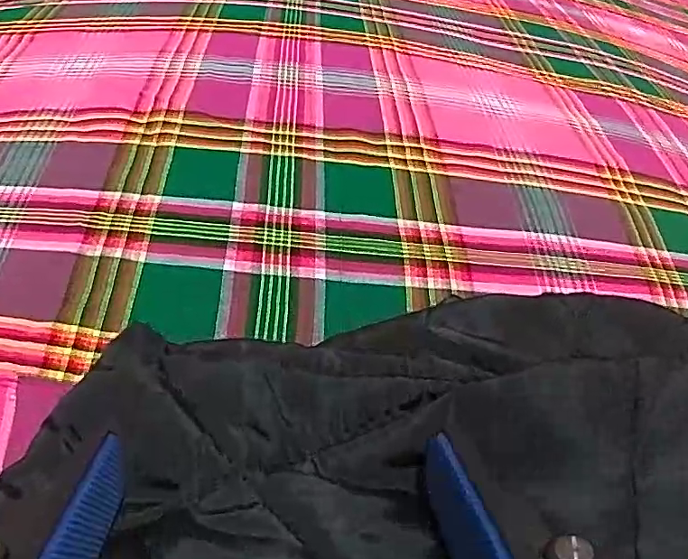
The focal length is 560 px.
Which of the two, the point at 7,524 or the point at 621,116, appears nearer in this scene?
the point at 7,524

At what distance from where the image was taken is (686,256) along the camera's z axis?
277 millimetres

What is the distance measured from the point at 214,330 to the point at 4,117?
194 millimetres

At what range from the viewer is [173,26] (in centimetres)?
35.9

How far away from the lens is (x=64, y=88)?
290 millimetres

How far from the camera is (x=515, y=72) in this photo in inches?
15.43

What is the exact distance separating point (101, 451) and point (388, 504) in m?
0.060

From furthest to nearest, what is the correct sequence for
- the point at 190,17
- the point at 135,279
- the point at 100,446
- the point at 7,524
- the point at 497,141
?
the point at 190,17 > the point at 497,141 > the point at 135,279 > the point at 100,446 > the point at 7,524

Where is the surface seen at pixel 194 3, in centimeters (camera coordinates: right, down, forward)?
(-11.4, -22.5, 39.7)

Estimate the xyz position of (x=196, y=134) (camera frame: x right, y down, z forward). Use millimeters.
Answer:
(-75, -76, 274)

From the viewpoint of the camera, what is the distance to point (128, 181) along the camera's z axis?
24.4 centimetres

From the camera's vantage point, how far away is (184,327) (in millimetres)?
200

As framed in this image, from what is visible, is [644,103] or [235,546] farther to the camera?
[644,103]

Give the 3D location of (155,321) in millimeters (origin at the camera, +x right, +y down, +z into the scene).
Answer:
(-70, 16, 199)

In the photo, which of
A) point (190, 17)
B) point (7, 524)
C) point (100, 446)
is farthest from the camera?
point (190, 17)

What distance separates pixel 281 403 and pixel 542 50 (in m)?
0.435

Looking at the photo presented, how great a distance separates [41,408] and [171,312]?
0.061 meters

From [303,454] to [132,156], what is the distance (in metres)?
0.193

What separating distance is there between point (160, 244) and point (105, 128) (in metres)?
0.093

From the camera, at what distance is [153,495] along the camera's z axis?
11.0 centimetres

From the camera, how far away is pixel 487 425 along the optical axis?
0.131 metres

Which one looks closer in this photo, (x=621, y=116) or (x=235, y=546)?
(x=235, y=546)

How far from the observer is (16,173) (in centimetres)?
23.7
